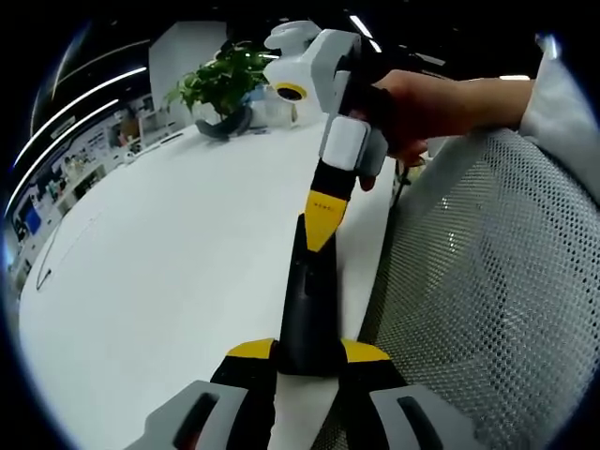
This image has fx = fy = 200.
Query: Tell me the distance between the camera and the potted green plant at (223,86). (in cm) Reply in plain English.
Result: The distance from the camera to the potted green plant at (223,86) is 42.0 cm.
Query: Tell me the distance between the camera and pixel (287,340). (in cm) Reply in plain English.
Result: The distance from the camera to pixel (287,340) is 10.9 cm.
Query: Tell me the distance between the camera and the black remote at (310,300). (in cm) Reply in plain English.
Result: The distance from the camera to the black remote at (310,300) is 12.6 cm.
